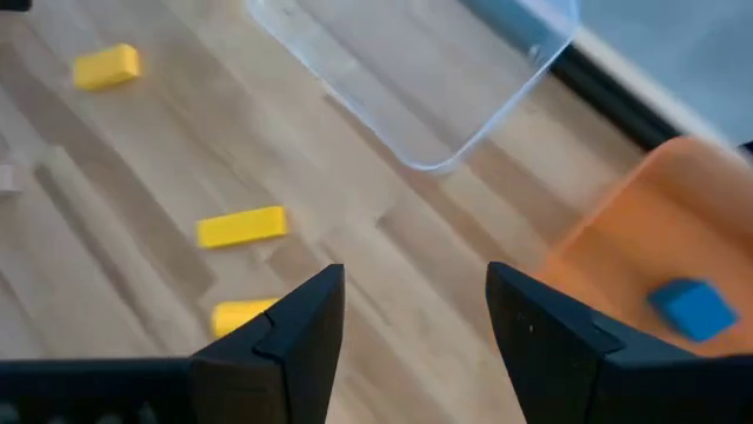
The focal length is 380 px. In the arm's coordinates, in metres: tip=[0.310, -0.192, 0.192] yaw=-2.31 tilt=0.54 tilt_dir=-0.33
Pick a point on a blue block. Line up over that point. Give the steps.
Blue block: pixel (693, 307)
Going straight down, the gripper lands at: (455, 270)
Error right in the image ≈ 0.153 m
Error up in the image ≈ -0.023 m
Image right, in the arm's axes = (cos(yaw), sin(yaw)) = (cos(-2.31), sin(-2.31)) = (-0.674, -0.739)
Image up, in the arm's axes = (-sin(yaw), cos(yaw)) = (0.739, -0.674)
Move = error right · image right + error up · image up = 0.153 · (-0.674, -0.739) + (-0.023) · (0.739, -0.674) = (-0.120, -0.098) m
Target = tip + move = (0.310, -0.192) + (-0.120, -0.098) = (0.190, -0.290) m
Distance to move = √((-0.120)² + (-0.098)²) = 0.155 m
Already lined up (within 0.02 m)? 0.155 ≥ 0.02, so no
